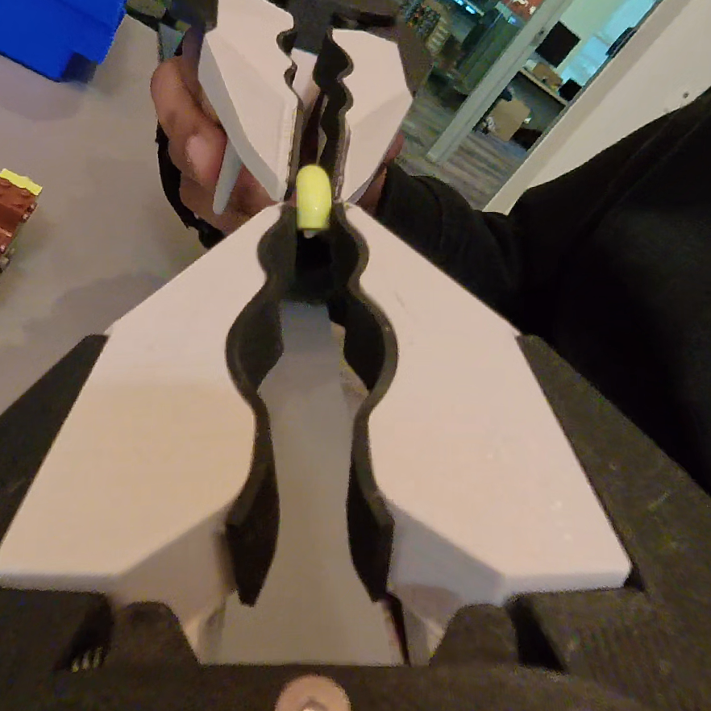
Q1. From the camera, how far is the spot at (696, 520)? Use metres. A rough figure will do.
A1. 0.07 metres

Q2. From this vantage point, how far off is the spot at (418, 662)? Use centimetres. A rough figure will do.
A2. 25 centimetres

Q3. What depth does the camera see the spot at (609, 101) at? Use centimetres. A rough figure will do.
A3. 288 centimetres

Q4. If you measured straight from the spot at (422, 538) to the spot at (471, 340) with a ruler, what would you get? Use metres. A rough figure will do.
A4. 0.03 metres

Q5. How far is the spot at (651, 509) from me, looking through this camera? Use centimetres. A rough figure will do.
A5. 8 centimetres

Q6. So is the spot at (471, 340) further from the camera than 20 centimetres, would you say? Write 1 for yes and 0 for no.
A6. 0

